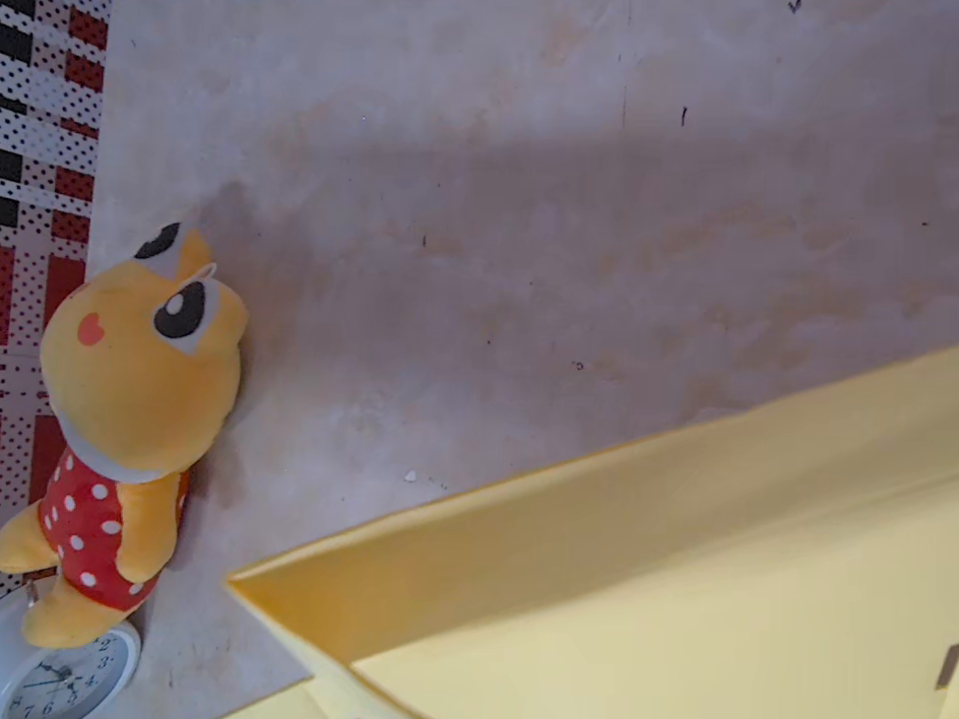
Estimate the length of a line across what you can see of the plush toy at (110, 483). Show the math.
Real span ≈ 21.8 cm
Endpoints: (71, 646), (174, 224)
Apparent span = √((174 − 71)² + (646 − 224)²) = 434 px
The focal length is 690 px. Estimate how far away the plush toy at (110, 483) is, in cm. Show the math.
Depth = focal length × real span / apparent span = 690 × 21.8 / 434 = 34.7 cm
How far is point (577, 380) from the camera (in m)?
0.275
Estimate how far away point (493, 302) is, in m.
0.298
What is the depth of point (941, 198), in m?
0.210
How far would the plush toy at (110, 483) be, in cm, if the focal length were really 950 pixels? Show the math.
Depth = focal length × real span / apparent span = 950 × 21.8 / 434 = 47.7 cm
